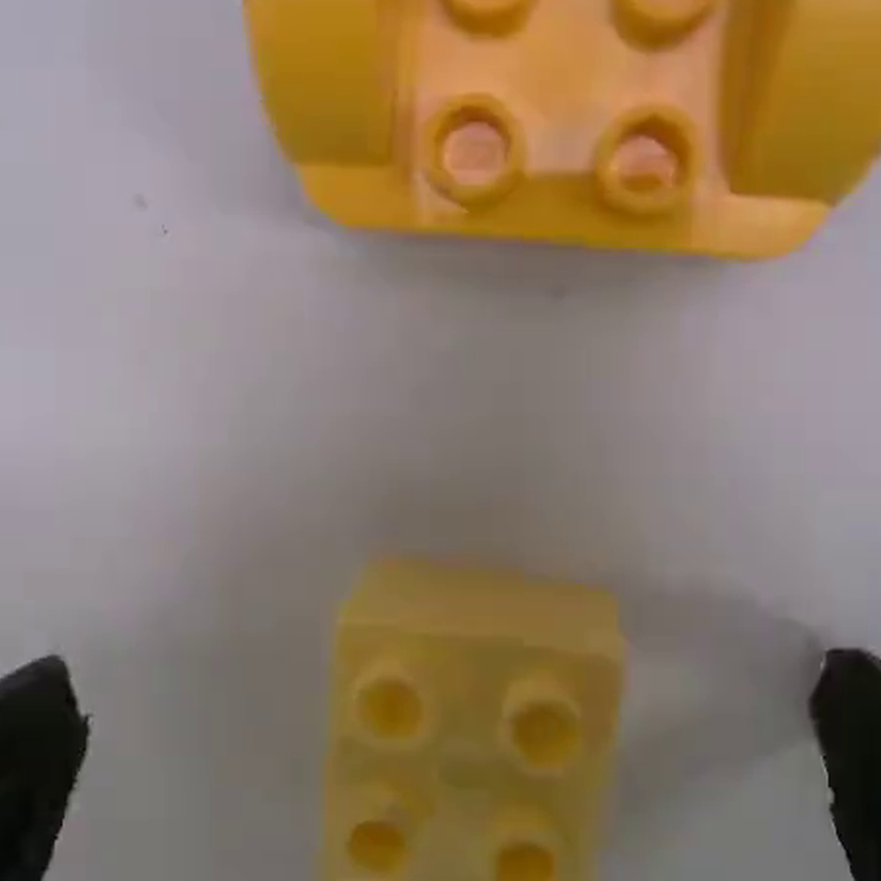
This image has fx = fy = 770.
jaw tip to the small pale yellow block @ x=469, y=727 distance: 14 mm.
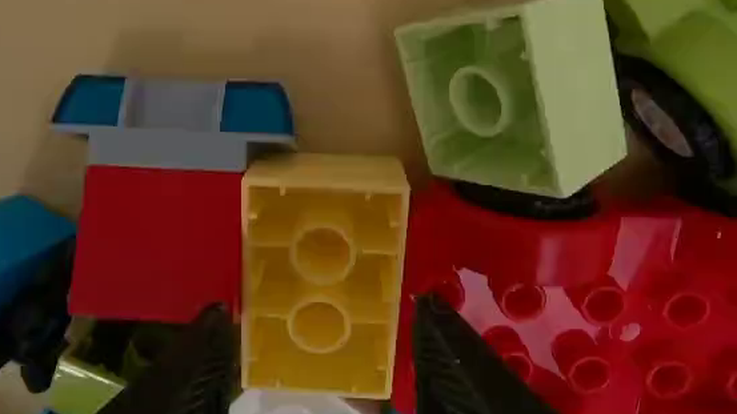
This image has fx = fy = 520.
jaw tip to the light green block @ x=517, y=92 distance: 53 mm.
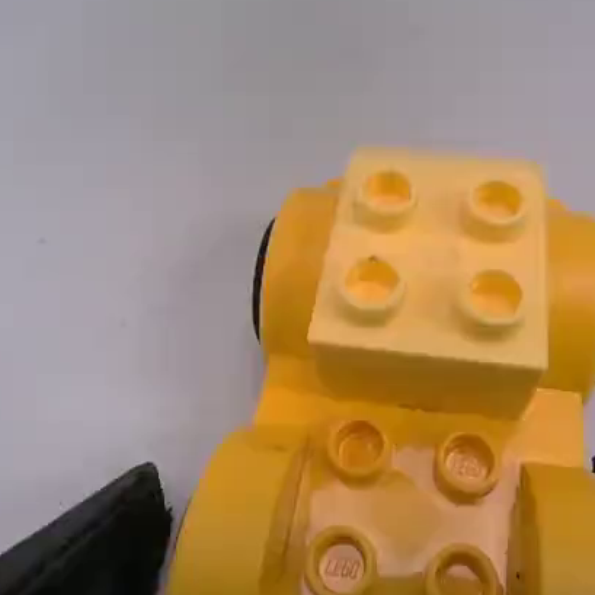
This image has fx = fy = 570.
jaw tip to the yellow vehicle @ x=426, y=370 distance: 30 mm.
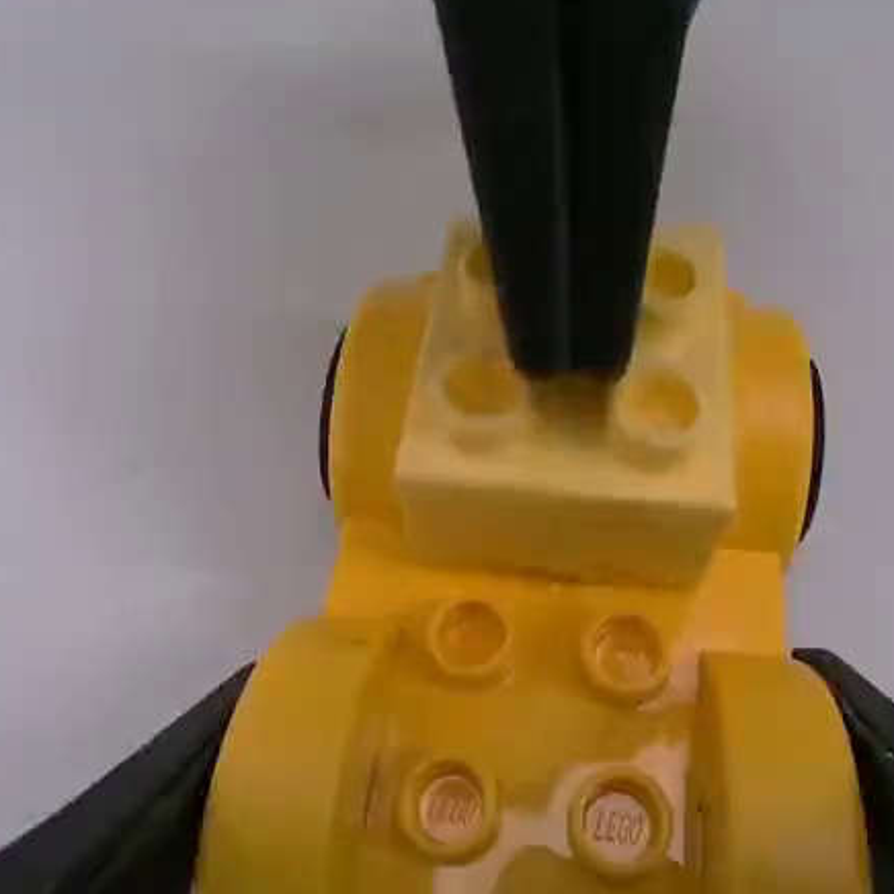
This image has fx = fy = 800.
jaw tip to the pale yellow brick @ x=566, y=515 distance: 31 mm.
